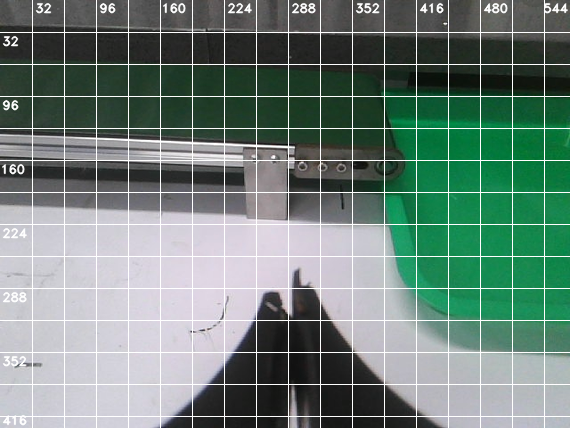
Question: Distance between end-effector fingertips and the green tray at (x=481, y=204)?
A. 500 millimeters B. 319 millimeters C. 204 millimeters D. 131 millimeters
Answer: B

